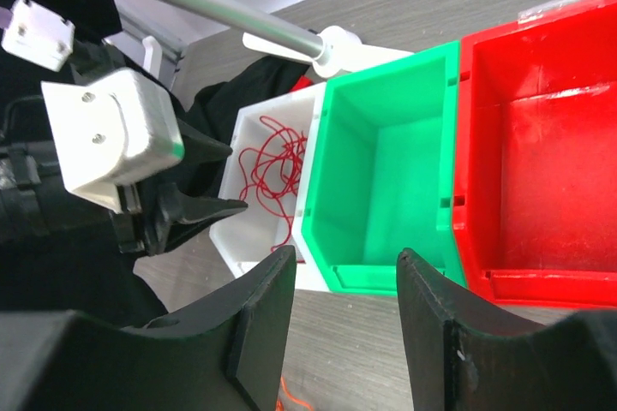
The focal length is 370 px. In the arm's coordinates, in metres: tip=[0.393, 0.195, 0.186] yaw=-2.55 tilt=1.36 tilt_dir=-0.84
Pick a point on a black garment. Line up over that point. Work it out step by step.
Black garment: at (61, 271)
Where the gripper would land: (471, 314)
Error right in the image: about -0.302 m
Error up in the image: about 0.042 m
Image right, in the arm's axes = (cos(yaw), sin(yaw)) = (cos(-2.55), sin(-2.55)) = (-0.830, -0.558)
Image up, in the arm's axes = (-sin(yaw), cos(yaw)) = (0.558, -0.830)
Move = error right * image right + error up * image up = -0.302 * (-0.830, -0.558) + 0.042 * (0.558, -0.830) = (0.274, 0.134) m
Goal = tip + move = (0.393, 0.195) + (0.274, 0.134) = (0.667, 0.329) m
Distance to move = sqrt(0.274^2 + 0.134^2) = 0.305 m
Lined up before the move (within 0.02 m)? 0.305 >= 0.02, so no
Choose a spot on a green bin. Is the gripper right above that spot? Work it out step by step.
Green bin: at (377, 213)
Where the gripper would land: (471, 314)
Error right in the image: about -0.073 m
Error up in the image: about 0.100 m
Image right, in the arm's axes = (cos(yaw), sin(yaw)) = (cos(-2.55), sin(-2.55)) = (-0.830, -0.558)
Image up, in the arm's axes = (-sin(yaw), cos(yaw)) = (0.558, -0.830)
Move = error right * image right + error up * image up = -0.073 * (-0.830, -0.558) + 0.100 * (0.558, -0.830) = (0.116, -0.042) m
Goal = tip + move = (0.393, 0.195) + (0.116, -0.042) = (0.509, 0.153) m
Distance to move = sqrt(0.116^2 + (-0.042)^2) = 0.123 m
Lined up (within 0.02 m)? 0.123 >= 0.02, so no
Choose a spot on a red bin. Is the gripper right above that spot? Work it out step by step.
Red bin: at (586, 175)
Where the gripper would land: (471, 314)
Error right in the image: about 0.096 m
Error up in the image: about 0.086 m
Image right, in the arm's axes = (cos(yaw), sin(yaw)) = (cos(-2.55), sin(-2.55)) = (-0.830, -0.558)
Image up, in the arm's axes = (-sin(yaw), cos(yaw)) = (0.558, -0.830)
Move = error right * image right + error up * image up = 0.096 * (-0.830, -0.558) + 0.086 * (0.558, -0.830) = (-0.032, -0.125) m
Goal = tip + move = (0.393, 0.195) + (-0.032, -0.125) = (0.361, 0.070) m
Distance to move = sqrt((-0.032)^2 + (-0.125)^2) = 0.129 m
Lined up (within 0.02 m)? 0.129 >= 0.02, so no
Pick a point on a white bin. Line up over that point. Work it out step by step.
White bin: at (245, 235)
Where the gripper would land: (471, 314)
Error right in the image: about -0.208 m
Error up in the image: about 0.094 m
Image right, in the arm's axes = (cos(yaw), sin(yaw)) = (cos(-2.55), sin(-2.55)) = (-0.830, -0.558)
Image up, in the arm's axes = (-sin(yaw), cos(yaw)) = (0.558, -0.830)
Move = error right * image right + error up * image up = -0.208 * (-0.830, -0.558) + 0.094 * (0.558, -0.830) = (0.225, 0.038) m
Goal = tip + move = (0.393, 0.195) + (0.225, 0.038) = (0.618, 0.233) m
Distance to move = sqrt(0.225^2 + 0.038^2) = 0.228 m
Lined up before the move (within 0.02 m)? 0.228 >= 0.02, so no
